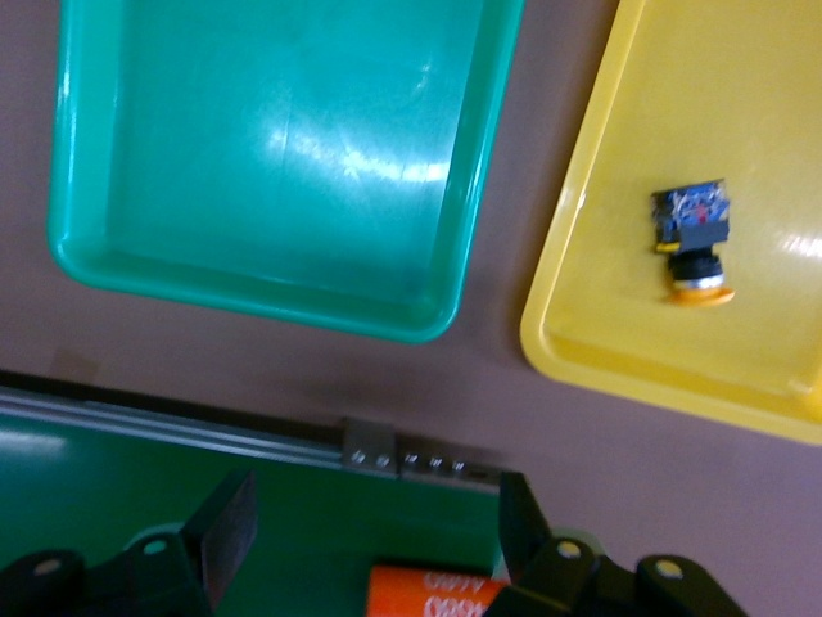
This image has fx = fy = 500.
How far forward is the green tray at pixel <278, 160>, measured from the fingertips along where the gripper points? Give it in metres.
Something like 0.170 metres.
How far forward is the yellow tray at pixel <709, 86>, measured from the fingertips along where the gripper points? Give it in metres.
Something like 0.177 metres.
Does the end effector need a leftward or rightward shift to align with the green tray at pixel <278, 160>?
Left.
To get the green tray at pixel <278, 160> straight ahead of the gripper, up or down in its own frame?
Shift up.
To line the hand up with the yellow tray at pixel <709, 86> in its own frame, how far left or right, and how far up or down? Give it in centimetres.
You'd move 20.5 centimetres right and 18.6 centimetres up.
